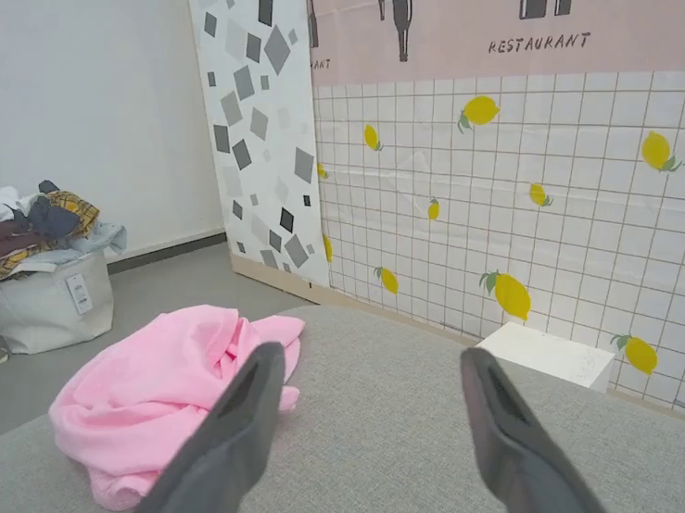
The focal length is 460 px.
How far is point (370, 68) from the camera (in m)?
1.00
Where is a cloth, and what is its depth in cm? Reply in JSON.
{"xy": [138, 397], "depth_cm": 32.4}
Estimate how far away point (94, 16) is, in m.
1.51
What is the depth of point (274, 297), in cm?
152.9
